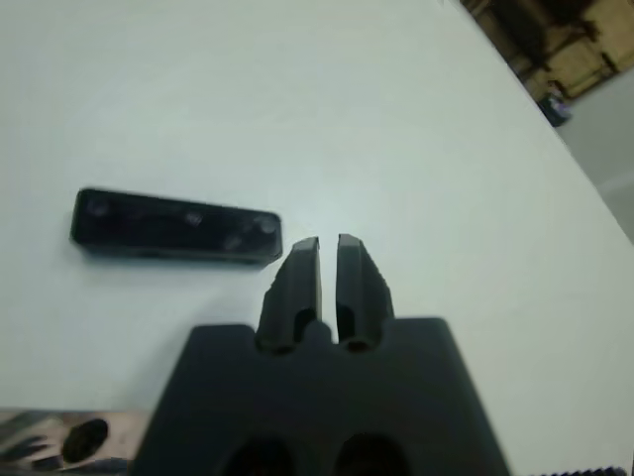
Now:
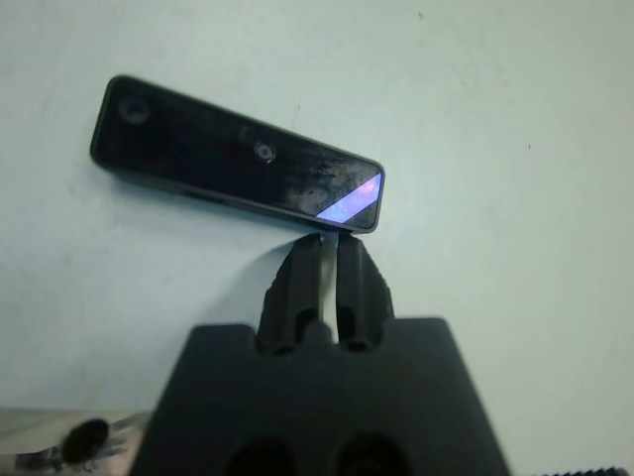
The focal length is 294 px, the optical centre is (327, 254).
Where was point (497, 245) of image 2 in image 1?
[375, 251]
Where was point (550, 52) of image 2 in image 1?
[384, 118]
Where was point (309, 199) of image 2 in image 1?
[230, 244]
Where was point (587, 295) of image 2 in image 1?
[453, 274]
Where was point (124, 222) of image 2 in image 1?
[94, 280]
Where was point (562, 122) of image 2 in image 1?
[403, 162]
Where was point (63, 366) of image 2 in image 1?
[60, 391]
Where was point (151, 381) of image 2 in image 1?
[129, 391]
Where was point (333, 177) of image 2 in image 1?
[243, 226]
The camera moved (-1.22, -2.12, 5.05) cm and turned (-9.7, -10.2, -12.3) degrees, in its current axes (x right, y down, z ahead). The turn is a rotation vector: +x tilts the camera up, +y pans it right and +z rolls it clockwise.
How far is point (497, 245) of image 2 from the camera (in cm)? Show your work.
Match in image 1: (375, 251)
Lens distortion: small
With the camera's turn undone = (375, 251) rotated by (9.7, 10.2, 12.3) degrees = (437, 216)
Disparity in x = 437 - 497 = -60 px
Pixels from centre = 437 - 327 = 110 px
Depth = (focal length * move right - pixels from centre * move ahead) / disparity = (294 * (-1.22) - 110 * 5.05) / (-60) = (-358.68 - 555.5) / (-60) = -914.18 / (-60) = 15.2 cm
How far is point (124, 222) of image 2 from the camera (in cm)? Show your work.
Match in image 1: (94, 280)
Lens distortion: small
With the camera's turn undone = (94, 280) rotated by (9.7, 10.2, 12.3) degrees = (172, 190)
Disparity in x = 172 - 124 = 48 px
Pixels from centre = 172 - 327 = -155 px
Depth = (focal length * move right - pixels from centre * move ahead) / disparity = (294 * (-1.22) - (-155) * 5.05) / 48 = (-358.68 - (-782.75)) / 48 = 424.07 / 48 = 8.8 cm
